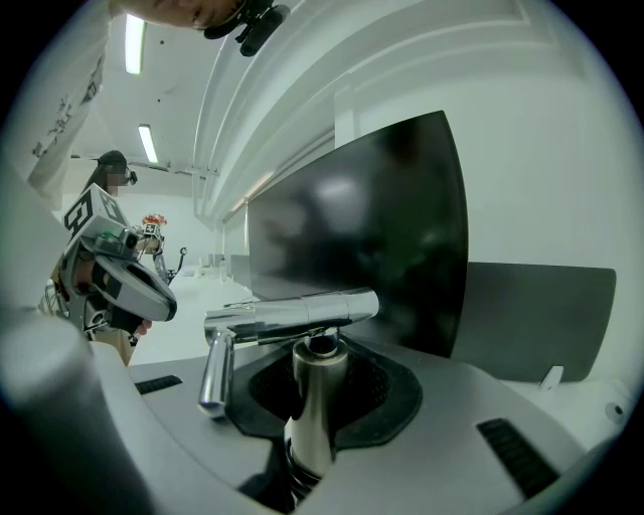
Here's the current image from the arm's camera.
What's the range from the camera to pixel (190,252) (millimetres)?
2873 mm or so.
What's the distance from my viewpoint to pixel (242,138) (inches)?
It's roughly 45.8 in from the lens.
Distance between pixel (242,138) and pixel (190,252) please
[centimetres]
I get 303.4 cm.
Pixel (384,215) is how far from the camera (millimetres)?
Pixel (384,215) sits about 201 mm away.
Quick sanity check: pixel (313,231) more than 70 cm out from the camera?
No
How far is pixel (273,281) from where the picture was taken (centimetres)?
It's about 43.1 cm away.
